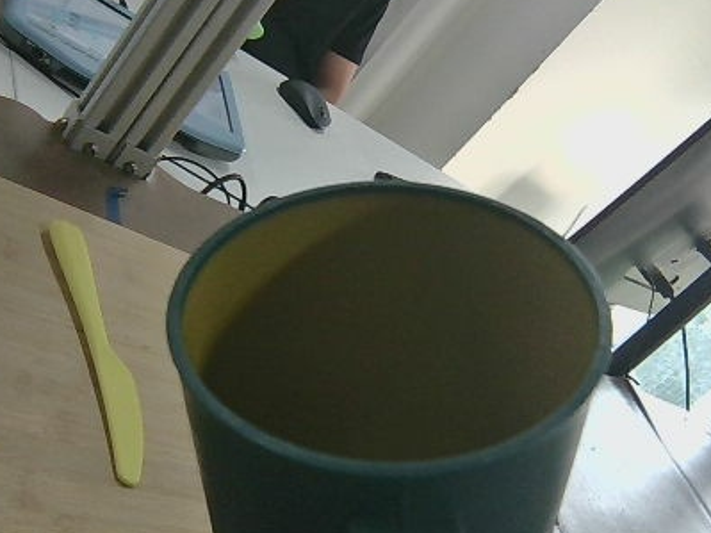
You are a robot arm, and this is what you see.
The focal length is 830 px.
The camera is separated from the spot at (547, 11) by 8.0 feet.
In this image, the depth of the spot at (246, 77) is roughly 4.3 feet.
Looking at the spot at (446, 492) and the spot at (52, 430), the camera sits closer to the spot at (446, 492).
